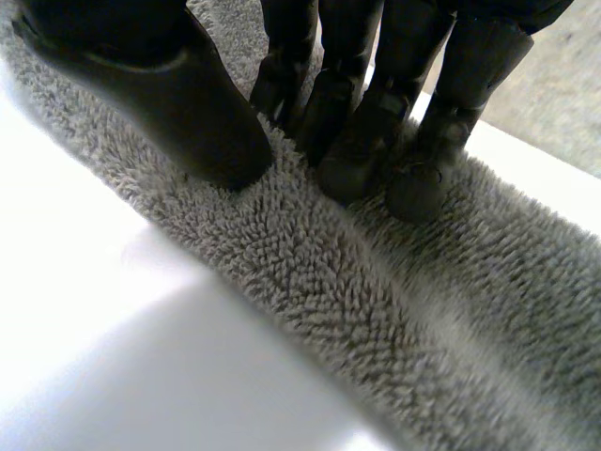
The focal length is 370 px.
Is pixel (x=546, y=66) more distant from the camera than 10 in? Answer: yes
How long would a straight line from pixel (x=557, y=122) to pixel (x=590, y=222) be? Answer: 7.9 in
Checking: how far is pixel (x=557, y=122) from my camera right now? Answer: 21.9 in
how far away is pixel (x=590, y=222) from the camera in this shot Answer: 17.0 in
